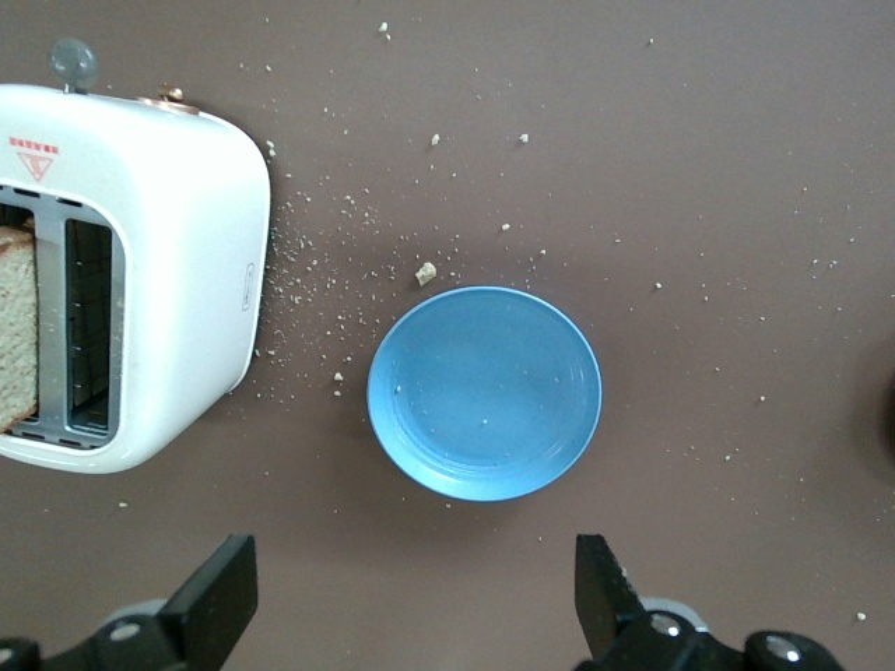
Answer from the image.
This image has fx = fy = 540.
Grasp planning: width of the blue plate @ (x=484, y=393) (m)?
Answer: I'd estimate 0.197 meters.
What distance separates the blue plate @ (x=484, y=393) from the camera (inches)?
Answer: I'd estimate 18.7 inches.
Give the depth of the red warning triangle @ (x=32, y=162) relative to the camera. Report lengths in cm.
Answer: About 27.1 centimeters from the camera.
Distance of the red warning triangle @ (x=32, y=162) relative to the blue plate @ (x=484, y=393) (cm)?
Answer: Looks like 34.2 centimeters.
